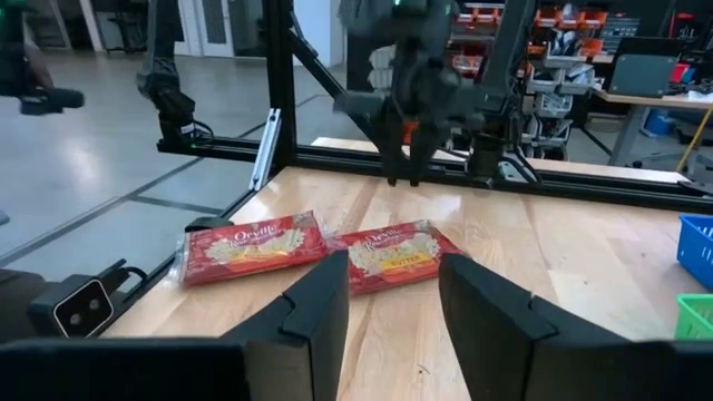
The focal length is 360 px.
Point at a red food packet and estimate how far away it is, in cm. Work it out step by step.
Position in the image: (243, 250)
Edges: (181, 260), (321, 235)
Size in the image = √((321 − 181)² + (260 − 235)²) = 142 px
Real size ≈ 15.7 cm
Distance from the camera = focal length × real size / size in the image = 360 × 15.7 / 142 = 39.8 cm
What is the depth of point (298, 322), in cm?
6.3
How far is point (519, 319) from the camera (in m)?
0.065
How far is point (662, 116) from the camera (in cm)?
329.1
